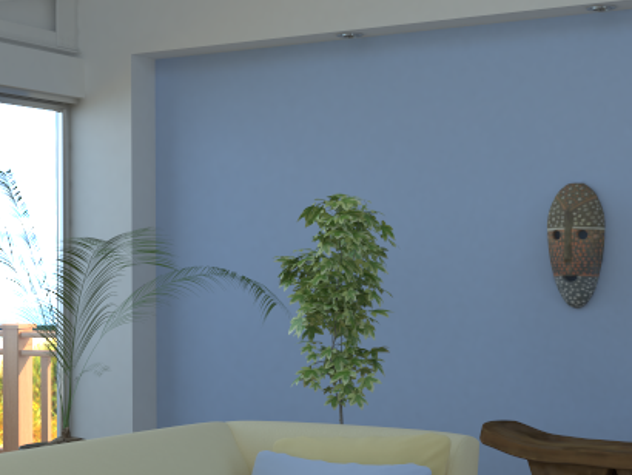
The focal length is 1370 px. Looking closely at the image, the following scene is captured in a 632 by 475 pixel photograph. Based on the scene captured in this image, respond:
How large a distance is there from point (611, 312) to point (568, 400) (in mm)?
427

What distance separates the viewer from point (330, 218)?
16.5 ft

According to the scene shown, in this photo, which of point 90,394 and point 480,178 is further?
point 90,394

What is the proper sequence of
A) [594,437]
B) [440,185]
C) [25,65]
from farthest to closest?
[25,65] > [440,185] > [594,437]

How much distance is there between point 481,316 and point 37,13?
8.91ft

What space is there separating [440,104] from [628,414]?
1.61 meters

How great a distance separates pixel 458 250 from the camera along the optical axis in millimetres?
6181

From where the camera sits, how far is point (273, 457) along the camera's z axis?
3.79 m

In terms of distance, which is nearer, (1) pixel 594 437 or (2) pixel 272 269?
(1) pixel 594 437

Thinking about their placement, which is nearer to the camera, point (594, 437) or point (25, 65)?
point (594, 437)

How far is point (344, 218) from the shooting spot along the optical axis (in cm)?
498

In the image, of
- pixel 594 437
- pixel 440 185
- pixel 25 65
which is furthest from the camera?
pixel 25 65

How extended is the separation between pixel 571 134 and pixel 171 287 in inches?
87.8

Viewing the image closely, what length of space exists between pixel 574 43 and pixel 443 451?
2821 millimetres

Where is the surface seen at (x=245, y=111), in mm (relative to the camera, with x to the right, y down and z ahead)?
(-348, -621, 6772)

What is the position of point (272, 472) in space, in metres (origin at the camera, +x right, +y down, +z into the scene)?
(-0.12, 0.65, 3.75)

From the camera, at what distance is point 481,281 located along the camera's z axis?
20.1ft

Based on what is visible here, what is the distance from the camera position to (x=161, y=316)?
7.01 meters

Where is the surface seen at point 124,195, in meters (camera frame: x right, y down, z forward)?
(-0.97, -0.21, 6.89)

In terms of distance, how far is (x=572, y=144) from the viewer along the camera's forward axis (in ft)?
19.4

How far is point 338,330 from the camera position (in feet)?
17.2

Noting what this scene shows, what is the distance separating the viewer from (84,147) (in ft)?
23.1

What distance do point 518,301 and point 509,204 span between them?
0.43m
